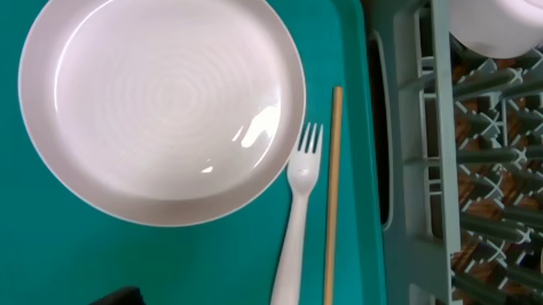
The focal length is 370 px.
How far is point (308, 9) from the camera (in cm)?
29.6
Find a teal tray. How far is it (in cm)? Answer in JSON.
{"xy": [49, 253], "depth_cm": 26.0}
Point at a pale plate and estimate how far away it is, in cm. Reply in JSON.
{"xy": [160, 81], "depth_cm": 26.9}
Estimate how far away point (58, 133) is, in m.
0.250
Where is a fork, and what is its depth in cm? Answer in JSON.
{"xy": [304, 166], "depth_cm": 29.2}
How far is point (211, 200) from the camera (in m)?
0.275
